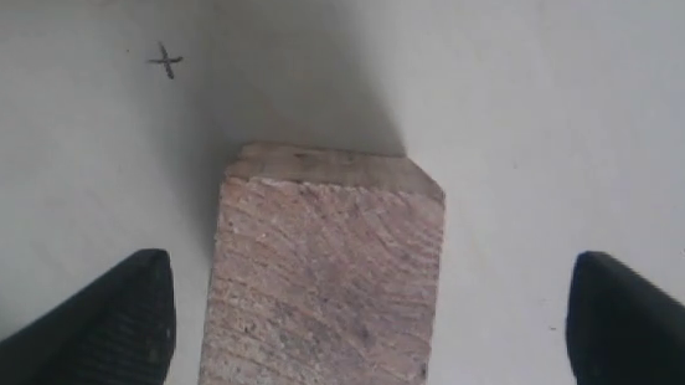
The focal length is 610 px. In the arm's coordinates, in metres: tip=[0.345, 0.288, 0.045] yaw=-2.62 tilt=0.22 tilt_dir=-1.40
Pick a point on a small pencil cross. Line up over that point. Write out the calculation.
Small pencil cross: pixel (165, 58)
Going straight down, the gripper lands at: (363, 266)
Error right in the image ≈ -0.052 m
Error up in the image ≈ 0.040 m
Image right, in the arm's axes = (cos(yaw), sin(yaw)) = (cos(-2.62), sin(-2.62)) = (-0.867, -0.498)
Image up, in the arm's axes = (-sin(yaw), cos(yaw)) = (0.498, -0.867)
Move = error right × image right + error up × image up = -0.052 × (-0.867, -0.498) + 0.040 × (0.498, -0.867) = (0.065, -0.009) m
Goal = tip + move = (0.345, 0.288) + (0.065, -0.009) = (0.410, 0.279) m
Distance to move = √(0.065² + (-0.009)²) = 0.066 m
Already lined up (within 0.02 m)? 0.066 ≥ 0.02, so no
